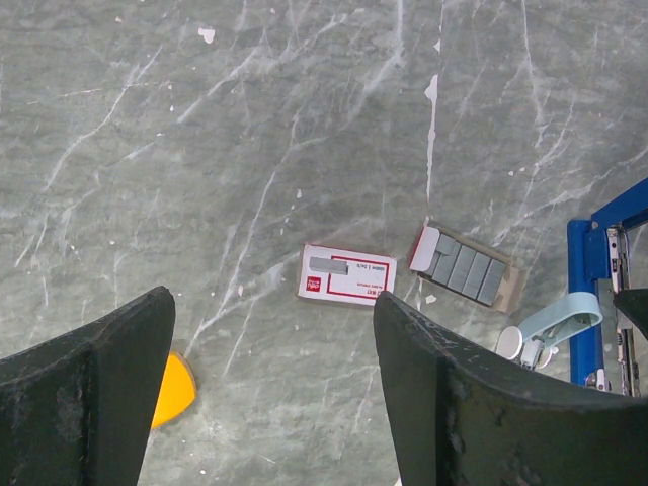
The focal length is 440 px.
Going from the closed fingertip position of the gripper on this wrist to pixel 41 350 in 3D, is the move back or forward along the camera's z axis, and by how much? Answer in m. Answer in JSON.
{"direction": "back", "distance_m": 0.063}

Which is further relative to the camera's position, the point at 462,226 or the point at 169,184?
the point at 462,226

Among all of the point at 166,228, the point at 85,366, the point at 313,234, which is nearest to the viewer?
the point at 85,366

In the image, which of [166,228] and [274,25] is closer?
[166,228]

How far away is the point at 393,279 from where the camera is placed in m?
0.320

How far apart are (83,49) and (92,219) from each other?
0.123 meters

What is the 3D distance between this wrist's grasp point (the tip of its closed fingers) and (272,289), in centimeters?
17.2

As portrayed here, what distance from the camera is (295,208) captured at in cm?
32.5

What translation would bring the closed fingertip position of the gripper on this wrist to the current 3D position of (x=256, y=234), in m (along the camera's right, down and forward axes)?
(-0.032, -0.025, 0.170)

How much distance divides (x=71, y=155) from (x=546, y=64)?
0.381 meters

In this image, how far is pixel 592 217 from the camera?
1.160 ft

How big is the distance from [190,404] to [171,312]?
0.615ft

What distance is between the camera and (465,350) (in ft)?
0.312

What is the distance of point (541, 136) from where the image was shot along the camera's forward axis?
0.371m

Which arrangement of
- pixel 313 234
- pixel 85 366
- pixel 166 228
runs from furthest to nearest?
pixel 313 234 → pixel 166 228 → pixel 85 366

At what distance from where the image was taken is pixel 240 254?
0.315 m

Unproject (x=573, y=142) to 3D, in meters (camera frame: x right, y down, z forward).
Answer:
(0.206, -0.084, 0.377)

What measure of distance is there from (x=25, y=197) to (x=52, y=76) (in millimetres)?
88

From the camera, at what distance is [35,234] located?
11.25 inches

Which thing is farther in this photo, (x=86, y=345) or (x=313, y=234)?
(x=313, y=234)

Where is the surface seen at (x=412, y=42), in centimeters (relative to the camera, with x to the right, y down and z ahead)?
(6.9, -15.9, 35.2)

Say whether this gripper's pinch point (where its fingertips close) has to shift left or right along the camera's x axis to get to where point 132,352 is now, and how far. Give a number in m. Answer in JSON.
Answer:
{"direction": "left", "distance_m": 0.031}

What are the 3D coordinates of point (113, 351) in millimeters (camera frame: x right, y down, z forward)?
(-48, 25, 95)

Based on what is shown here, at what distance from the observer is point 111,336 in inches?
3.75

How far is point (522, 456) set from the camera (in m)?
0.058

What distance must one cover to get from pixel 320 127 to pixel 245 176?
0.225 ft

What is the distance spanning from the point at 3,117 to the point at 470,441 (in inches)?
13.66
